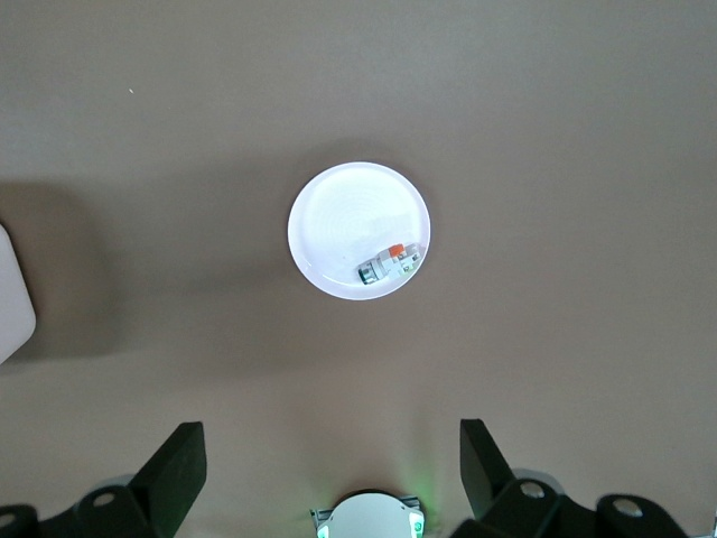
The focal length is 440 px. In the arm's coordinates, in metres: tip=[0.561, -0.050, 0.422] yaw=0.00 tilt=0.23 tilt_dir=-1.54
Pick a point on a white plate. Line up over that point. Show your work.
White plate: at (356, 210)
Spot straight below the gripper: (346, 206)
Gap right in the image ≈ 0.013 m
Gap up in the image ≈ -0.005 m
Image right, in the arm's axes = (cos(yaw), sin(yaw)) = (cos(0.00), sin(0.00)) = (1.000, 0.000)
Image up, in the arm's axes = (-sin(yaw), cos(yaw)) = (0.000, 1.000)
Move = gap right × image right + gap up × image up = 0.013 × (1.000, 0.000) + (-0.005) × (0.000, 1.000) = (0.013, -0.005) m
New position = tip + move = (0.561, -0.050) + (0.013, -0.005) = (0.574, -0.055) m
Length of the move = √(0.013² + (-0.005)²) = 0.014 m
Already lined up (within 0.02 m)? 0.014 < 0.02, so yes
